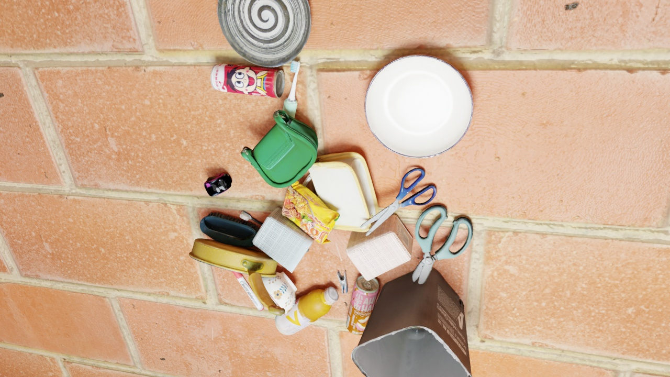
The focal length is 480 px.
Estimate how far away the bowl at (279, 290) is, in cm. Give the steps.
Edges: (262, 276), (287, 312)
Physical span across the view ≈ 10.4 cm
Span in the image = √((287 - 262)² + (312 - 276)²) = 44 px
Distance = focal length × physical span / span in the image = 480 × 10.4 / 44 = 113.5 cm
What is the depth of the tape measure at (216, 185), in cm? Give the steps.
Edges: (205, 189), (231, 177)
Physical span across the view ≈ 6.3 cm
Span in the image = √((231 - 205)² + (189 - 177)²) = 29 px
Distance = focal length × physical span / span in the image = 480 × 6.3 / 29 = 104.3 cm
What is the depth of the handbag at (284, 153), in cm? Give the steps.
Edges: (308, 126), (262, 178)
Physical span across the view ≈ 13.6 cm
Span in the image = √((308 - 262)² + (178 - 126)²) = 69 px
Distance = focal length × physical span / span in the image = 480 × 13.6 / 69 = 94.6 cm
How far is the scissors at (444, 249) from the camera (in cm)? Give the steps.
Edges: (424, 210), (424, 282)
Physical span across the view ≈ 14.8 cm
Span in the image = 282 - 210 = 72 px
Distance = focal length × physical span / span in the image = 480 × 14.8 / 72 = 98.7 cm
